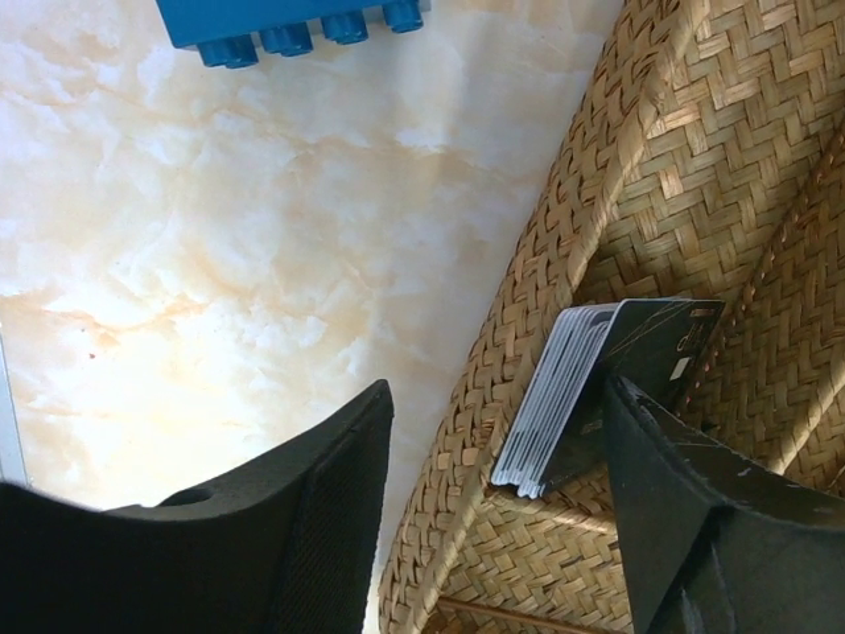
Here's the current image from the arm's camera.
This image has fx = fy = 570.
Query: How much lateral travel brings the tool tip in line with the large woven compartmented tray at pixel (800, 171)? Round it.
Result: 4 inches right, roughly.
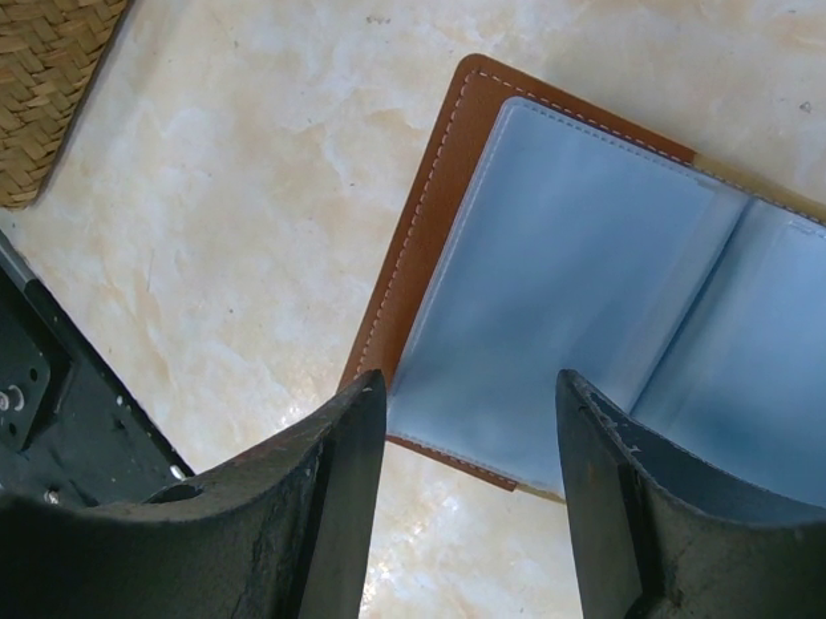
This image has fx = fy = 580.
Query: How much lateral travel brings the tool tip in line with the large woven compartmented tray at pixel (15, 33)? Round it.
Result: 6 inches left, roughly.
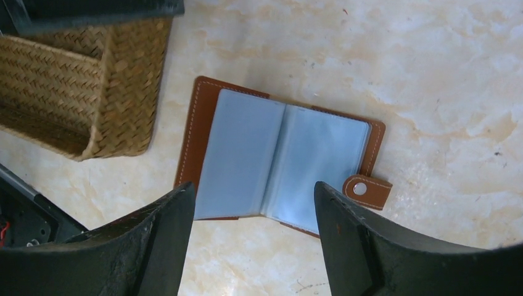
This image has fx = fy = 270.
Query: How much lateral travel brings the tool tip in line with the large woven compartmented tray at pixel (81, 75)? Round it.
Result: 7 inches left, roughly.
